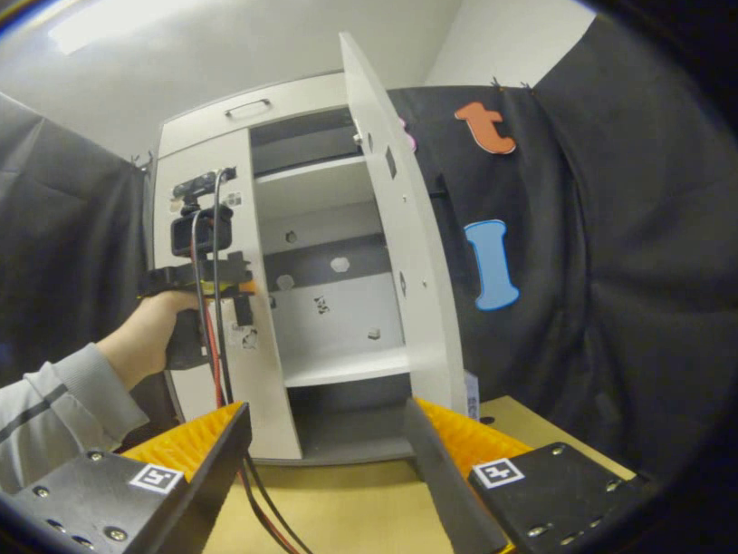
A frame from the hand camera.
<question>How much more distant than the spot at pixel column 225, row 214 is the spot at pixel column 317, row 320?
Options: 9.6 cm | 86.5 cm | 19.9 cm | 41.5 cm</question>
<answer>41.5 cm</answer>
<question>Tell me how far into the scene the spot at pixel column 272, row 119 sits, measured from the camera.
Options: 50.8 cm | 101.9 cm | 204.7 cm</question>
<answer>50.8 cm</answer>
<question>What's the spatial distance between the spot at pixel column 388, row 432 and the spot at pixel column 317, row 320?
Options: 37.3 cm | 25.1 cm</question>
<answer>37.3 cm</answer>
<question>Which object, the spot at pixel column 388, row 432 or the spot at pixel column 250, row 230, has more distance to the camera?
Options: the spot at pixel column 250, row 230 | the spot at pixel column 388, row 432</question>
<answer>the spot at pixel column 388, row 432</answer>
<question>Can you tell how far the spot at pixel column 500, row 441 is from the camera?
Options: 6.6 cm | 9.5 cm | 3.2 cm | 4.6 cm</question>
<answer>9.5 cm</answer>
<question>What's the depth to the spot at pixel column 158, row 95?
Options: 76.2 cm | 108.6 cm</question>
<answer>108.6 cm</answer>
